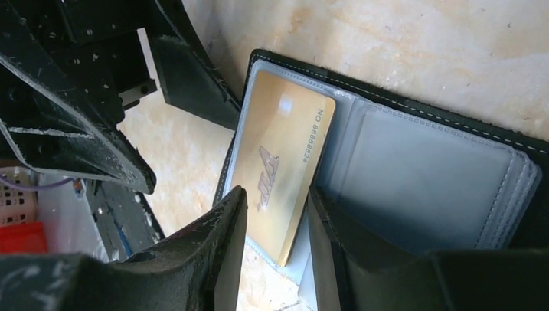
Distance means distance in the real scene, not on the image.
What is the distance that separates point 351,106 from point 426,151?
34 millimetres

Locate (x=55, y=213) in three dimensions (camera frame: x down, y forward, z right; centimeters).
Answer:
(10.9, 64.0, -41.4)

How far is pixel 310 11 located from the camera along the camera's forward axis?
15.8cm

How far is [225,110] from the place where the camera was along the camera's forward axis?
0.192 metres

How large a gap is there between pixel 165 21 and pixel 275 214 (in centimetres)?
12.3

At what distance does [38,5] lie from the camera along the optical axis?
17.2 cm

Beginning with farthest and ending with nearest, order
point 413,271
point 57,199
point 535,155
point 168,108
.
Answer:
1. point 57,199
2. point 168,108
3. point 535,155
4. point 413,271

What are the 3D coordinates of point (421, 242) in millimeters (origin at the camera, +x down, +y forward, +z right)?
(30, 111, 50)

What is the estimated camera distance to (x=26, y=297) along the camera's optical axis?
32 millimetres

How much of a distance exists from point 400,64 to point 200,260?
10.1cm

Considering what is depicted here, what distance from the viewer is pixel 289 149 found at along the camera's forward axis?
0.506 feet

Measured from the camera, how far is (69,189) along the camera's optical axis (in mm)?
547

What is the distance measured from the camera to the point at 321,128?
5.48 inches

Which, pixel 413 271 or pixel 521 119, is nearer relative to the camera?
pixel 413 271

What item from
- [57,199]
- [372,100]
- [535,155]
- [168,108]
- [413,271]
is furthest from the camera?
[57,199]

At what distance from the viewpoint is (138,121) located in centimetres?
33.2

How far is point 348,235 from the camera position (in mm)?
89

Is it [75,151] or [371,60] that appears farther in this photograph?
[75,151]

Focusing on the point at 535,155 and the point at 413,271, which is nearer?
the point at 413,271

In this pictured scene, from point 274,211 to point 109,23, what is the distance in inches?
5.54

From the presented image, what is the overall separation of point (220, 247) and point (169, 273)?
0.137 feet

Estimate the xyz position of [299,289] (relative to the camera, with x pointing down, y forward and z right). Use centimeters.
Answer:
(6.4, 16.0, 1.2)

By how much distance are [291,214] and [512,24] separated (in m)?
0.110
